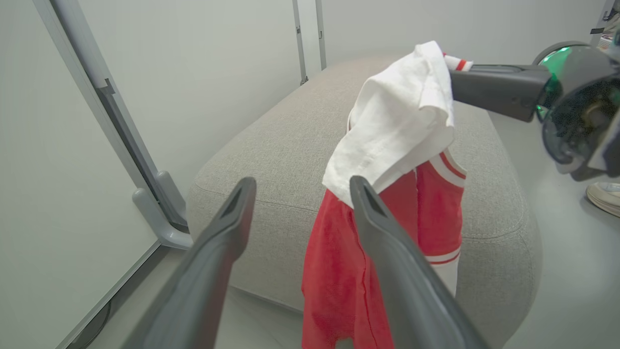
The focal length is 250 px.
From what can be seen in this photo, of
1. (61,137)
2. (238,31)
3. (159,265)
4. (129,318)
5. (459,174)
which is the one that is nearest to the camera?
(459,174)

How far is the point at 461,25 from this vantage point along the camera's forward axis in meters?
0.97

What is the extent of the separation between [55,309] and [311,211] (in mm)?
575

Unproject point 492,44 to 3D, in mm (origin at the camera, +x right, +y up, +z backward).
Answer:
(743, 530, -953)

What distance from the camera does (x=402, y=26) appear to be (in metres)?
1.06

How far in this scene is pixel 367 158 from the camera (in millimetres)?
154

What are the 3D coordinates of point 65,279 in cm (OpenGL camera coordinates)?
(-50.1, -21.6, -48.4)

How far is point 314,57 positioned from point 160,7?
86.4 centimetres

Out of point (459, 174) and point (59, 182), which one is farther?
point (59, 182)

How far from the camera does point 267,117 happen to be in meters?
0.61

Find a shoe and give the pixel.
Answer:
(612, 199)

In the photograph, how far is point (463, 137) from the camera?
390 millimetres

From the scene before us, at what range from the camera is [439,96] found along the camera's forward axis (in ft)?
0.41

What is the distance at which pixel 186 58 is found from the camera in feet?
2.28

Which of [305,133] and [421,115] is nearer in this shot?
[421,115]

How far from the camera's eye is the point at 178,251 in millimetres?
758

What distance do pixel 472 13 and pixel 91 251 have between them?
1453mm

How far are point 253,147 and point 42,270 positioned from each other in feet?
1.54
